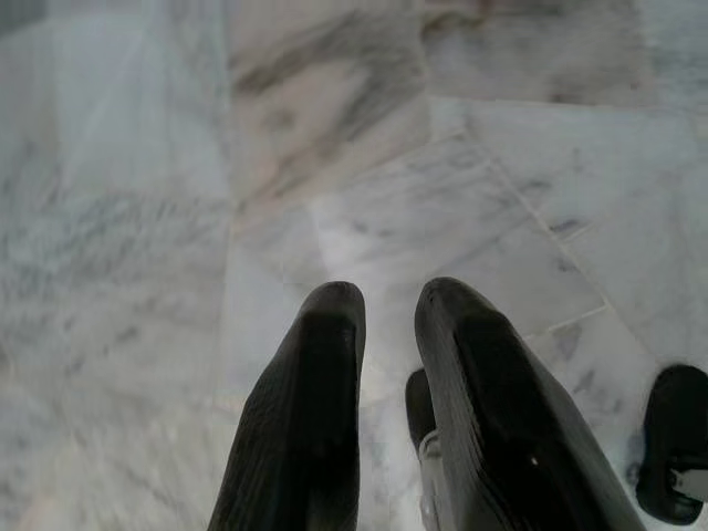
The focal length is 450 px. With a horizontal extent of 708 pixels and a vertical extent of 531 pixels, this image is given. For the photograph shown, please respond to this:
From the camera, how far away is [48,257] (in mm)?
762

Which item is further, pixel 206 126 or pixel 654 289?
pixel 206 126

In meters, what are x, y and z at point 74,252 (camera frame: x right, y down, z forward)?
(-0.477, -0.028, 0.751)

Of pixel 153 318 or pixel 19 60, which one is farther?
pixel 19 60

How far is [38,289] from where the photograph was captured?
2.474ft

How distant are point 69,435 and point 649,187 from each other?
3.141ft

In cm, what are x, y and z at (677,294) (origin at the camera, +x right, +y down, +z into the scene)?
(43.5, 3.5, 60.9)

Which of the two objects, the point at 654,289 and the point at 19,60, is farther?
the point at 19,60

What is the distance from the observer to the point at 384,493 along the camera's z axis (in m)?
0.63

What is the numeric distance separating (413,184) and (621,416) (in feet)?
1.41

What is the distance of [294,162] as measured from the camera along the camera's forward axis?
70.0 cm

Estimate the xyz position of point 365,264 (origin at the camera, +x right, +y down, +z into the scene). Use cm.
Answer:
(1.1, -0.6, 66.8)

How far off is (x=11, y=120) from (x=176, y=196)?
422mm

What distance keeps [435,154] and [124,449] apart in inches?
26.02

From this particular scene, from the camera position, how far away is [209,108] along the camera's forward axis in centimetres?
74.1

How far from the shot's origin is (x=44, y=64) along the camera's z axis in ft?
2.81

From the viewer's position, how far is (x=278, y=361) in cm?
7.0

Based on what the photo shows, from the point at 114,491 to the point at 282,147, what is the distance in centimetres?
59.7

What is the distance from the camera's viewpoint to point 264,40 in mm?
744

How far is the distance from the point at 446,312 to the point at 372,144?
25.12 inches

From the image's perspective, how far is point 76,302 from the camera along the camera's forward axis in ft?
2.41
